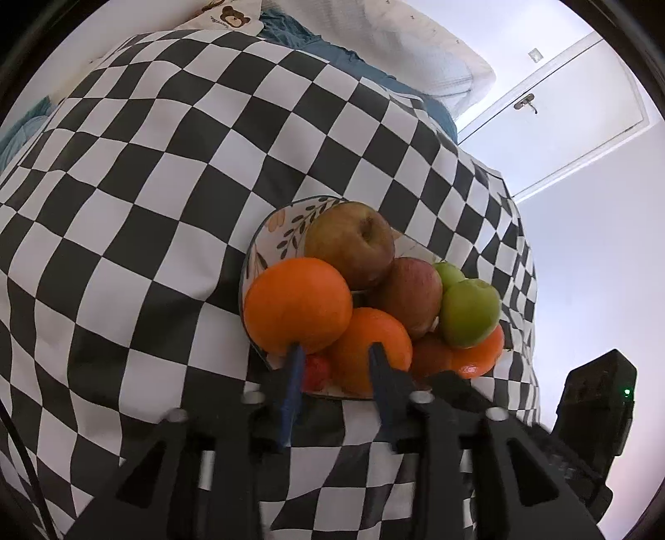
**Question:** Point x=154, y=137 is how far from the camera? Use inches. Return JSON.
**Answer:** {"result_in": 5.1}

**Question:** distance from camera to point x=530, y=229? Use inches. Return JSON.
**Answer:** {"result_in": 65.3}

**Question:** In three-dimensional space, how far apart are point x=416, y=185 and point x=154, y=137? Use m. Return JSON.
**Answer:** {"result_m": 0.248}

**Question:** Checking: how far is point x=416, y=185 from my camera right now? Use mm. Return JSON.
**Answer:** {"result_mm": 244}

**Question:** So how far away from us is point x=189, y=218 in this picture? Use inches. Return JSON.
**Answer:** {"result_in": 5.5}

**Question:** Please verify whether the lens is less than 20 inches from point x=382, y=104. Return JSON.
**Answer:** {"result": true}

